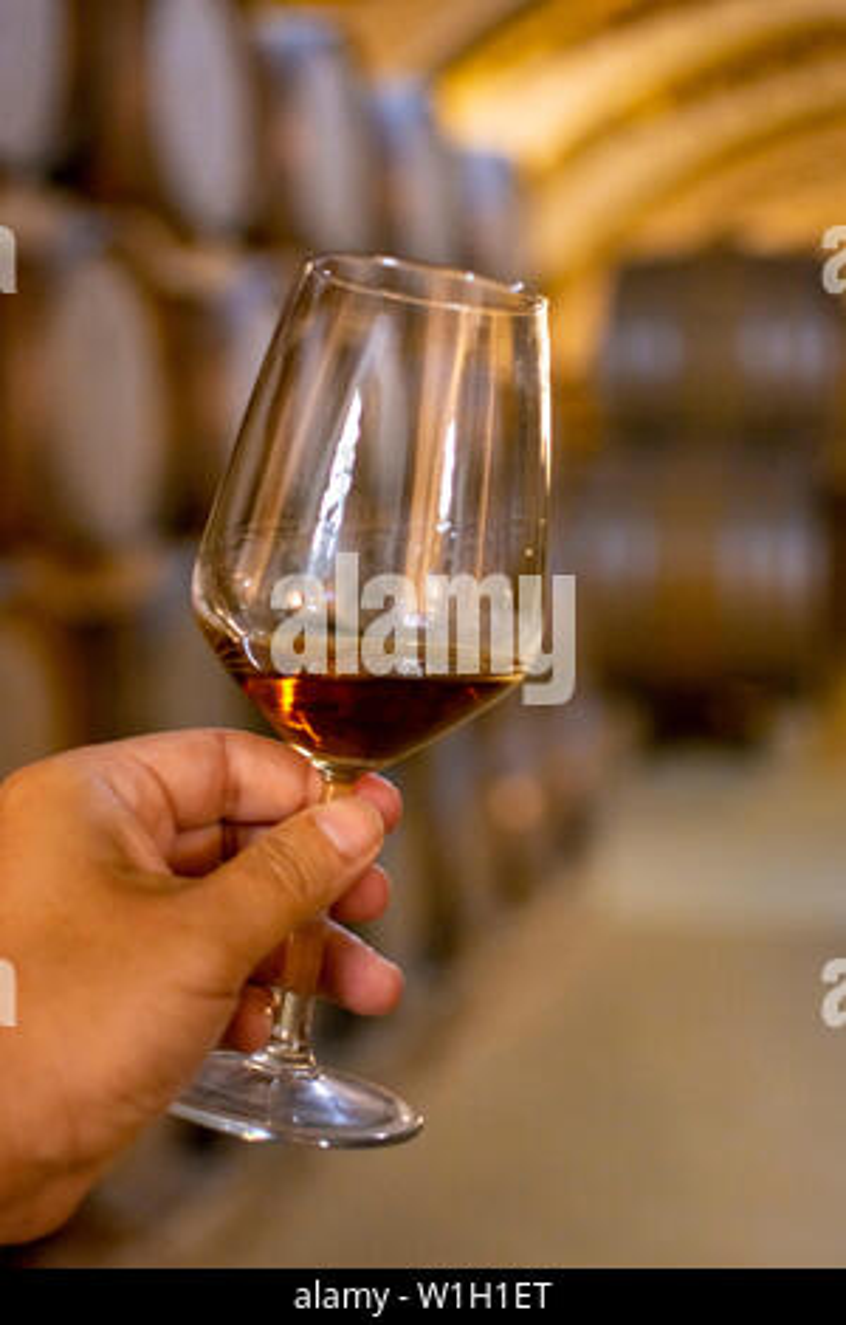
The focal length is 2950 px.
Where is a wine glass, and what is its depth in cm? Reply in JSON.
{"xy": [345, 542], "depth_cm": 62.8}
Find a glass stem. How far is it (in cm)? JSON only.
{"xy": [300, 976], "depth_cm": 63.8}
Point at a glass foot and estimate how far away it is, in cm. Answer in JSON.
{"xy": [294, 1103], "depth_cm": 63.0}
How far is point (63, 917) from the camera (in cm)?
58.6
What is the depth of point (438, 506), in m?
0.633
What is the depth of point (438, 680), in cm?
63.5
